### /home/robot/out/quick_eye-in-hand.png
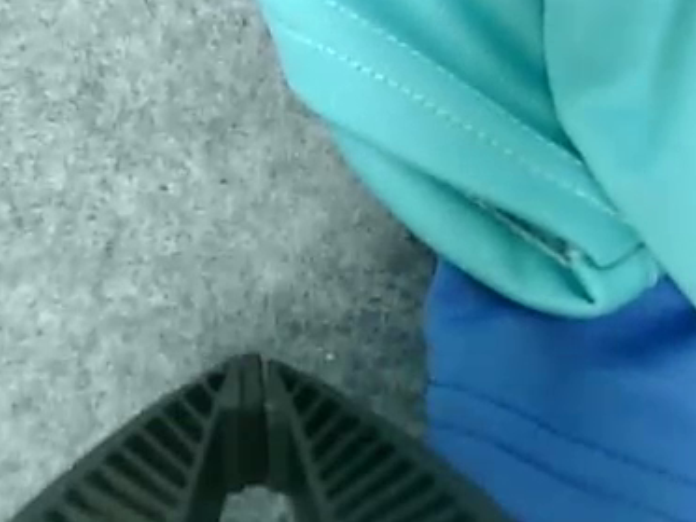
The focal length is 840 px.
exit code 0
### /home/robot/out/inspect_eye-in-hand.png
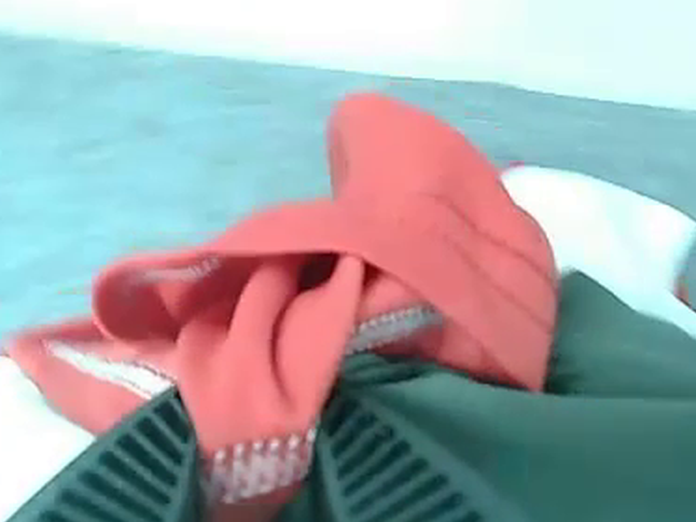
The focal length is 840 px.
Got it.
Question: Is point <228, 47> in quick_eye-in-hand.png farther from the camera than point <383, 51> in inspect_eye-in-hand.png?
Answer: no

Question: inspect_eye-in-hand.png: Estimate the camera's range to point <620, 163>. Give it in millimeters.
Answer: 430

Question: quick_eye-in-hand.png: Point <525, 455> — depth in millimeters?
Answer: 127

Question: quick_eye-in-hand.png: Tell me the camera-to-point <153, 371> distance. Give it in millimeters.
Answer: 144

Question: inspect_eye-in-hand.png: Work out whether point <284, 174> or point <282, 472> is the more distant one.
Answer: point <284, 174>

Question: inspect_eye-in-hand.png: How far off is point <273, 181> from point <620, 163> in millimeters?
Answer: 177

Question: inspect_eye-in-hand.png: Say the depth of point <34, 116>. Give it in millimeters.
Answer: 478

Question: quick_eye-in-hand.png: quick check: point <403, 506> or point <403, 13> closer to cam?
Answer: point <403, 506>

